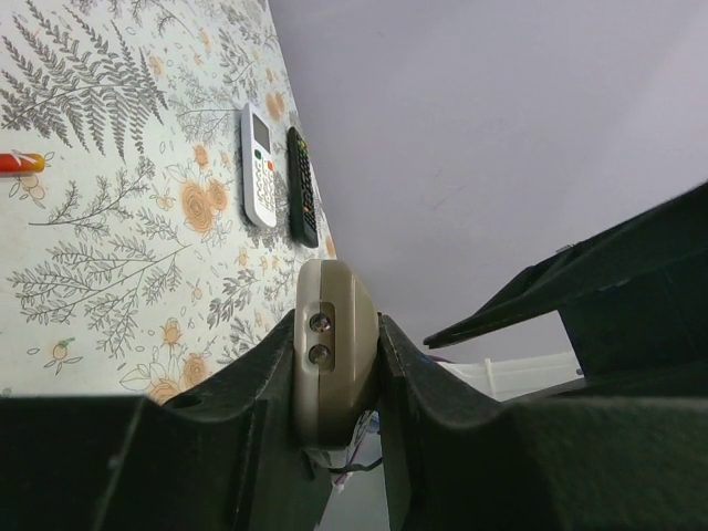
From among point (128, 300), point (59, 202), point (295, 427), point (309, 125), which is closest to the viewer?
point (295, 427)

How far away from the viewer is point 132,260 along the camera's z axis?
290 mm

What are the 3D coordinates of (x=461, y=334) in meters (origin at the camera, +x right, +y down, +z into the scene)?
(0.042, 0.024, 0.158)

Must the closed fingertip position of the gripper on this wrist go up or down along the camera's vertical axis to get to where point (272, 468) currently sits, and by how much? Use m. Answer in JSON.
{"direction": "down", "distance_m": 0.018}

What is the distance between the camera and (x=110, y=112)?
297mm

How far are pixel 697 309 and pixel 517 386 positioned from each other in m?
0.357

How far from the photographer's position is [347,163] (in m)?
0.757

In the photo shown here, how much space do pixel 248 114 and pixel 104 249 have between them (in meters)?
0.265

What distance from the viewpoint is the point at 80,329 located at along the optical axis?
241 mm

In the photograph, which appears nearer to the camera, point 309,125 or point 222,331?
point 222,331

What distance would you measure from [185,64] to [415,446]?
0.434 meters

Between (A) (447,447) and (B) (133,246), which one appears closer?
(A) (447,447)

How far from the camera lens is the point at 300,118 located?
75.3 centimetres

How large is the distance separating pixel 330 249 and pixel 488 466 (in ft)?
2.268

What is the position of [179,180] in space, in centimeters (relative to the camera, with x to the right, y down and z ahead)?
(-13.8, -7.4, 36.0)

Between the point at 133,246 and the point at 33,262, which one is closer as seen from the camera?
the point at 33,262

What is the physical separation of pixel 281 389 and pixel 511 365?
1.467ft

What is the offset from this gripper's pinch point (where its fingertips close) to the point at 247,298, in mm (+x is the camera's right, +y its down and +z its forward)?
(-96, 10, 280)

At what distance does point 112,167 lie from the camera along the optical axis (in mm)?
289

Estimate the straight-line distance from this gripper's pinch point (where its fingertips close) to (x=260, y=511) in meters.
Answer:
0.081

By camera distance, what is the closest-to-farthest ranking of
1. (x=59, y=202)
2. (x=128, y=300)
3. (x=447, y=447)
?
(x=447, y=447)
(x=59, y=202)
(x=128, y=300)

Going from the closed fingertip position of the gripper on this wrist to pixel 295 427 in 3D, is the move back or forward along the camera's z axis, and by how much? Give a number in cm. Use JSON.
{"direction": "back", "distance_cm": 5.0}

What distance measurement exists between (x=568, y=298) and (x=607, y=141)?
2.122 feet

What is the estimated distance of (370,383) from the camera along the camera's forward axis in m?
0.107

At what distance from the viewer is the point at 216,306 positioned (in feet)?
1.229

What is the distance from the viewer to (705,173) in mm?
650

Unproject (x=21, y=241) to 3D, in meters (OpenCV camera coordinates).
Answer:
(-0.165, -0.014, 0.219)
